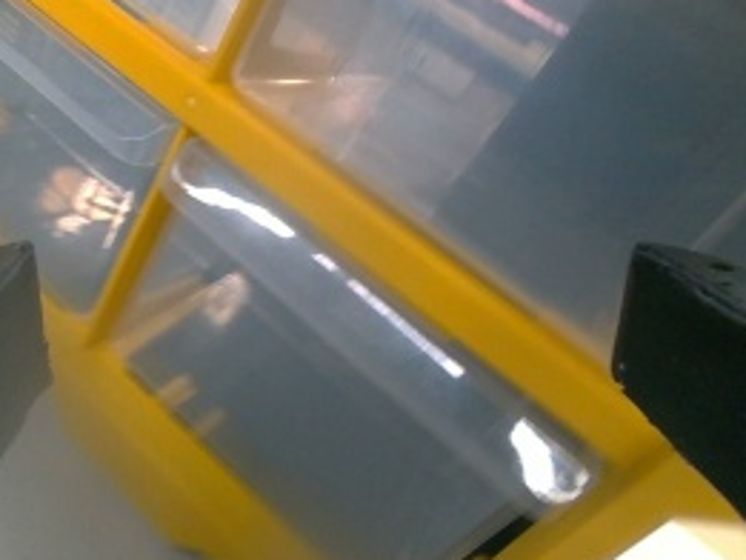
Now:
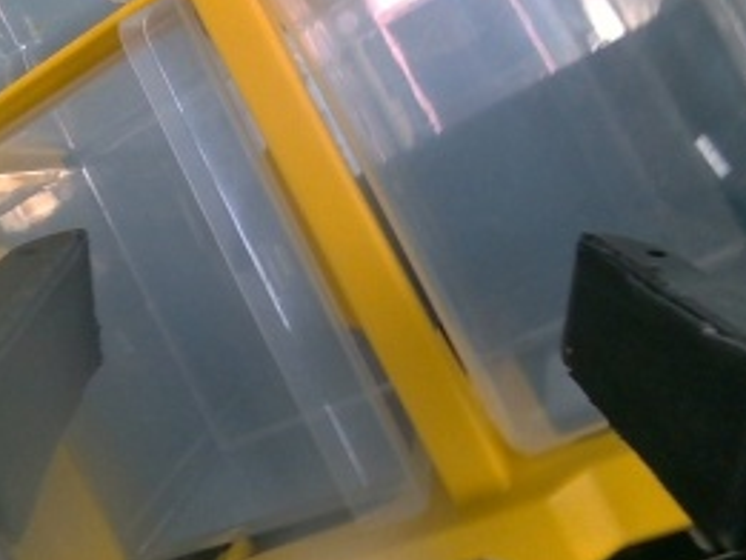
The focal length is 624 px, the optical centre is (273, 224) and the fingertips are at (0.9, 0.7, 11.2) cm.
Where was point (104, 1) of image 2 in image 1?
[145, 169]
